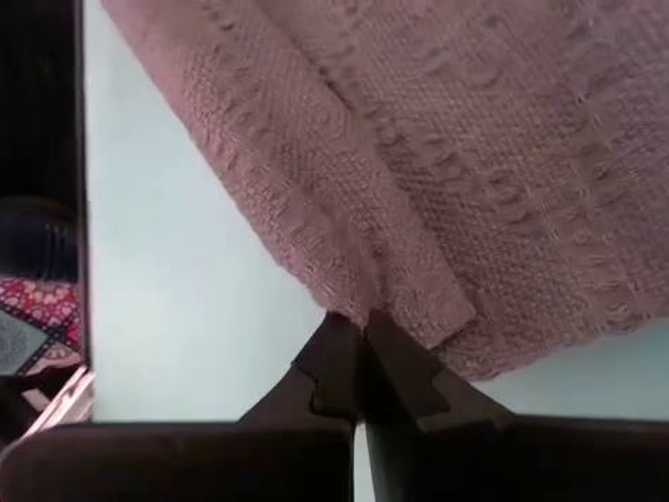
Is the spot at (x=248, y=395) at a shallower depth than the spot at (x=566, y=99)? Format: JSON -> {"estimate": false}
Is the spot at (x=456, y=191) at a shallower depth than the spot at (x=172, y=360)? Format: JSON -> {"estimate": true}
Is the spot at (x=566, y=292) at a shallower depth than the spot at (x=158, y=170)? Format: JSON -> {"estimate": true}
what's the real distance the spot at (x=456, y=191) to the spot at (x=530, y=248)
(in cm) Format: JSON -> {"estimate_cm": 2.5}
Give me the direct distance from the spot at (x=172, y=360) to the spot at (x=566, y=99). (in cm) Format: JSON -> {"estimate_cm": 20.3}
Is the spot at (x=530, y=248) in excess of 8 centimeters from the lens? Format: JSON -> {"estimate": true}
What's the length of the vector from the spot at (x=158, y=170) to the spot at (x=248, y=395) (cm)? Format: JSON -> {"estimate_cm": 12.2}
